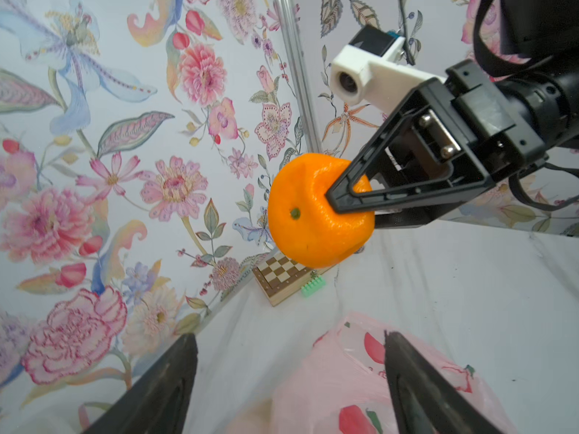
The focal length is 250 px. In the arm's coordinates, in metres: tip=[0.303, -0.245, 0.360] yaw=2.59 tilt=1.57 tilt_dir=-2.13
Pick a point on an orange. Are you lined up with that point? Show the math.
Orange: pixel (317, 236)
Where the gripper would land, going straight down: below the picture
Gap right in the picture: about 0.017 m
Gap up in the picture: about 0.064 m
Picture right, in the arm's axes = (cos(yaw), sin(yaw)) = (cos(2.59), sin(2.59)) = (-0.852, 0.524)
Picture up, in the arm's axes = (-sin(yaw), cos(yaw)) = (-0.524, -0.852)
Move = gap right * picture right + gap up * picture up = 0.017 * (-0.852, 0.524) + 0.064 * (-0.524, -0.852) = (-0.048, -0.046) m
New position = tip + move = (0.303, -0.245) + (-0.048, -0.046) = (0.255, -0.291) m
Distance to move = sqrt((-0.048)^2 + (-0.046)^2) = 0.066 m
Lined up (within 0.02 m)? 0.066 >= 0.02, so no
